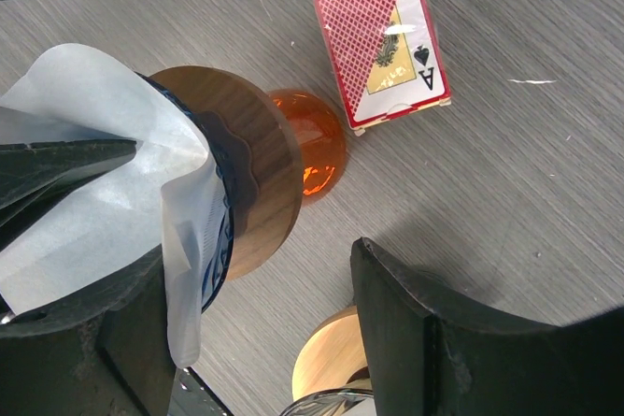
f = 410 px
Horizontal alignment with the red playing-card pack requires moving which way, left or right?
Right
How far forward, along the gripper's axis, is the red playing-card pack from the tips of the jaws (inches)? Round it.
6 in
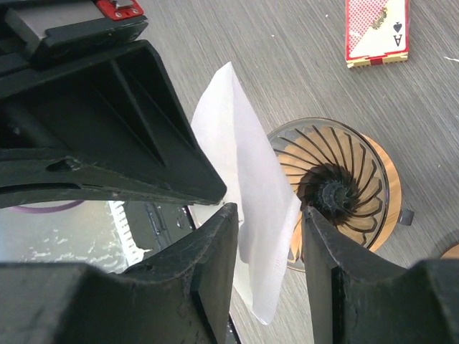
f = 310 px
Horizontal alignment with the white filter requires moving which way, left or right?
Left
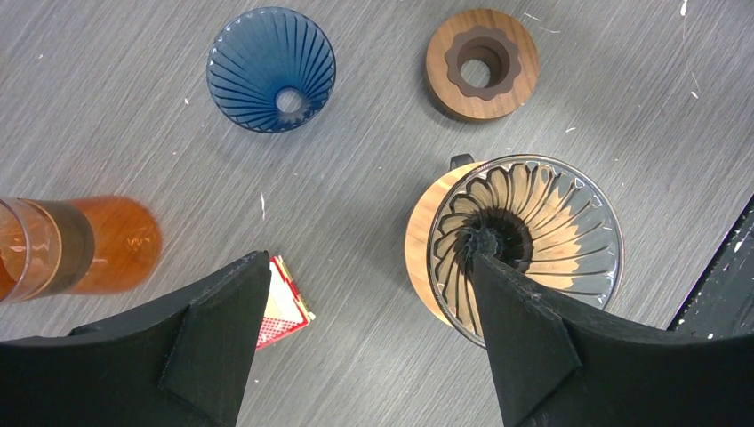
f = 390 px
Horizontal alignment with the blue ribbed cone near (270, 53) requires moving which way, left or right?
Left
